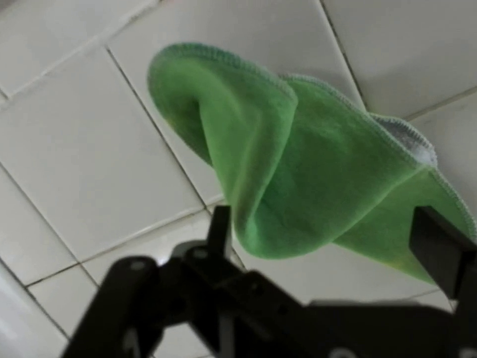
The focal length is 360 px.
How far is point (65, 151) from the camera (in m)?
0.229
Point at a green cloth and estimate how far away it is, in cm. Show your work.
Pixel: (327, 173)
Endpoints: (280, 258), (333, 88)
Size in pixels = sqrt((333 - 280)^2 + (258 - 88)^2) = 178 px
True size: about 8.7 cm
Depth = focal length * true size / size in pixels = 360 * 8.7 / 178 = 17.6 cm
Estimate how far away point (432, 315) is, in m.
0.092
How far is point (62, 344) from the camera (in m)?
0.305
